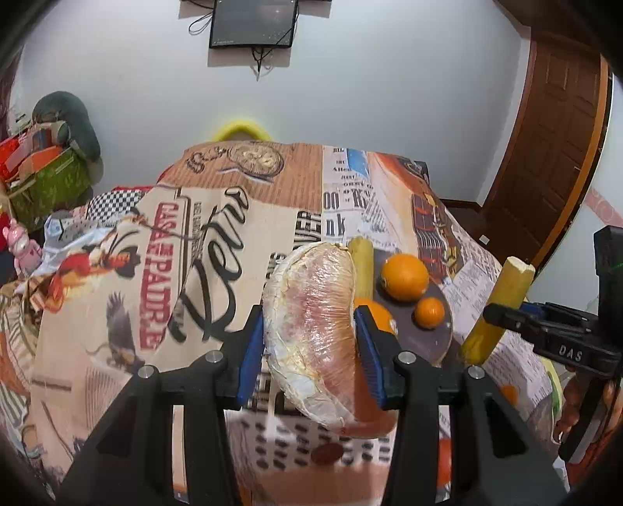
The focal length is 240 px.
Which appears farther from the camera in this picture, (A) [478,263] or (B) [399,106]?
(B) [399,106]

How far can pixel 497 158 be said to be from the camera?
5.095 feet

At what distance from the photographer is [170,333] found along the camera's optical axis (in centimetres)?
19.1

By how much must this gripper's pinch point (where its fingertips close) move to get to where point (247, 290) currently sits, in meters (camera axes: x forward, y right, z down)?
(0.141, -0.076, 0.012)

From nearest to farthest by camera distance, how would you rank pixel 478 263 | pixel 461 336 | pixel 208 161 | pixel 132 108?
1. pixel 461 336
2. pixel 478 263
3. pixel 208 161
4. pixel 132 108

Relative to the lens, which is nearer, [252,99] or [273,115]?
[252,99]

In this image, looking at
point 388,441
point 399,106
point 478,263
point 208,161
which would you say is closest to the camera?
point 388,441

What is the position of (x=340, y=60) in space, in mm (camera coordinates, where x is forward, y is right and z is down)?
(962, 149, -1000)

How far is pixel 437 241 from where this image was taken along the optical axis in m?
0.396

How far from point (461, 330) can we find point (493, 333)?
0.343 feet

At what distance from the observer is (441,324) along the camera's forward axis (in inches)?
10.05

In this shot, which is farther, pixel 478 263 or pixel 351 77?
pixel 351 77

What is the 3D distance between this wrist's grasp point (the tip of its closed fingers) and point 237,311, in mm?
146

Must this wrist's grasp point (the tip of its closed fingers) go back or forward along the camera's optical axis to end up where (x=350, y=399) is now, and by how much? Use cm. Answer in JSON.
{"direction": "back", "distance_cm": 4.1}

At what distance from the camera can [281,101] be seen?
42.17 inches

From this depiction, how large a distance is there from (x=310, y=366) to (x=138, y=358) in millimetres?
209

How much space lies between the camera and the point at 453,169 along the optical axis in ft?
5.308

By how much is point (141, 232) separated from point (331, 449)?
35.0 centimetres

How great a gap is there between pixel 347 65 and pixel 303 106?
344 millimetres

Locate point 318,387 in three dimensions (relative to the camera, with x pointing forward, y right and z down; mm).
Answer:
(95, 3, 61)

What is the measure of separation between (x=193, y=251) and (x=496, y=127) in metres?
2.299

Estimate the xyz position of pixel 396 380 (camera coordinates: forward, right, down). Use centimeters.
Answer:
(6.8, 2.8, 4.3)

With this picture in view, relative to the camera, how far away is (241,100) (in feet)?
3.328

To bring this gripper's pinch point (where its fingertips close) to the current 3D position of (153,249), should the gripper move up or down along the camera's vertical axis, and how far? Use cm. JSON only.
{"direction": "up", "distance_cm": 3.6}

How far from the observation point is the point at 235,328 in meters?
0.232

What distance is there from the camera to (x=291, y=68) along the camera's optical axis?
0.955 meters
